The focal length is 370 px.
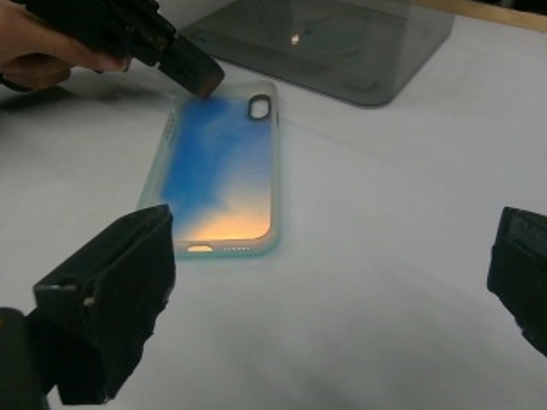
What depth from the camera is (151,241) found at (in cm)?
7.8

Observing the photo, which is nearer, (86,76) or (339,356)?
(339,356)

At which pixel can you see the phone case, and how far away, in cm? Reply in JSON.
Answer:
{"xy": [223, 171], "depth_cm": 23.1}

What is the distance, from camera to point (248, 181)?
22.3cm

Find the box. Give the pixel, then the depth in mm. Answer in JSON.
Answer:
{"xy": [334, 43], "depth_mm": 333}

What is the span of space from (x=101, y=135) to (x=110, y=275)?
8.94 inches

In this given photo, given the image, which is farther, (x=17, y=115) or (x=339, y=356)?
(x=17, y=115)

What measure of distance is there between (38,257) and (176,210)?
0.239 ft

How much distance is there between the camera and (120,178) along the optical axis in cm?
23.3

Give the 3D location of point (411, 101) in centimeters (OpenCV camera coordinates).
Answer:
(10.1, -7.6, 26.7)

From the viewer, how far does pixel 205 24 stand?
0.37 metres

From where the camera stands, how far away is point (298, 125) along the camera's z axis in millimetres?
256

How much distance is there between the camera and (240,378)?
5.89 inches

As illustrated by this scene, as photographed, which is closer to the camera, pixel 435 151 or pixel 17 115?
pixel 435 151

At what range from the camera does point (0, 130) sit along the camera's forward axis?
0.28 metres

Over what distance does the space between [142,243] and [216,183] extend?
0.495ft

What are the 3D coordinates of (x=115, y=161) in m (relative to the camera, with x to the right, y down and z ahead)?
(-0.101, -0.028, 0.244)

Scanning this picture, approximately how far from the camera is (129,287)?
7.0 centimetres

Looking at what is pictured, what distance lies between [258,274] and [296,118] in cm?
12.6
